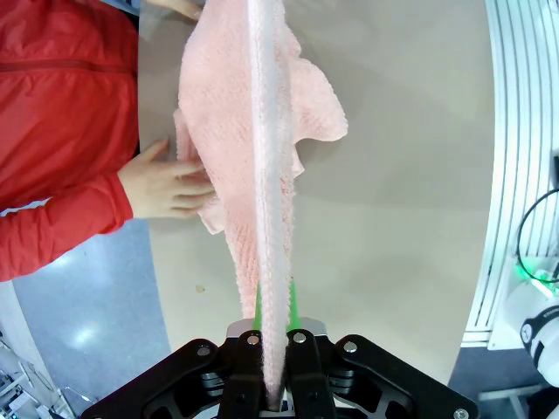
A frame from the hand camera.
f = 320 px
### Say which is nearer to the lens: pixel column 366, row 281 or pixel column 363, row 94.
Pixel column 363, row 94

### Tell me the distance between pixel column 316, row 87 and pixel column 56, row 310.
110.6 inches

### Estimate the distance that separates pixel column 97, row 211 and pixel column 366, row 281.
16.8 inches

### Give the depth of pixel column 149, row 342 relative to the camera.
74.8 inches

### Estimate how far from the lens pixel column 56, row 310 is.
84.5 inches

